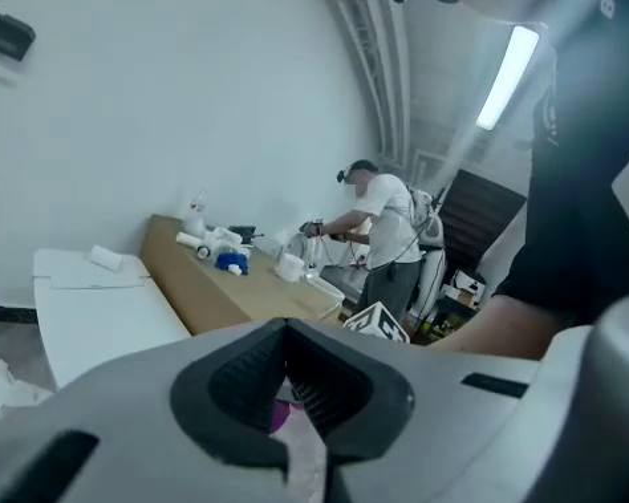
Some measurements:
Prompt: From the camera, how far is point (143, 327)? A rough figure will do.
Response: That's 422 mm.

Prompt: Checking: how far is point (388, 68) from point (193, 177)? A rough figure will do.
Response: Looks like 1899 mm.

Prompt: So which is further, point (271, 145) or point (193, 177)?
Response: Point (271, 145) is farther.

